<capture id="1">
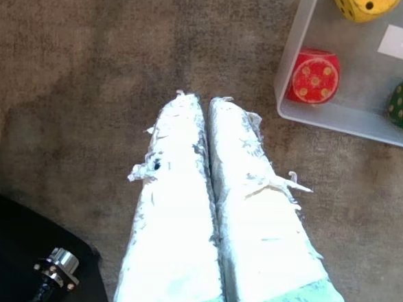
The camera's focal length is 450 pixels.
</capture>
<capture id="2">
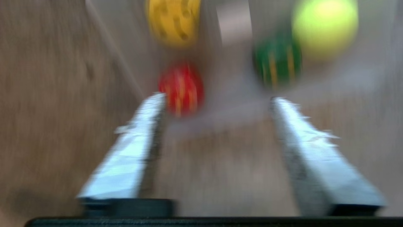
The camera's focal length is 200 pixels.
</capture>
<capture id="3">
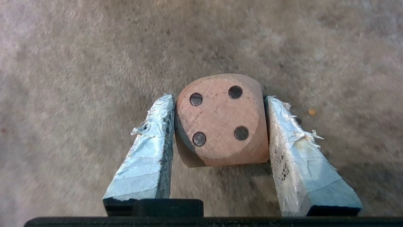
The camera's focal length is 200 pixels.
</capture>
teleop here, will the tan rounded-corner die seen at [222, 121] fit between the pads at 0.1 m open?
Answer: yes
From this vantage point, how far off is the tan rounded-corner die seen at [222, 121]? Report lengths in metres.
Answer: about 0.115 m
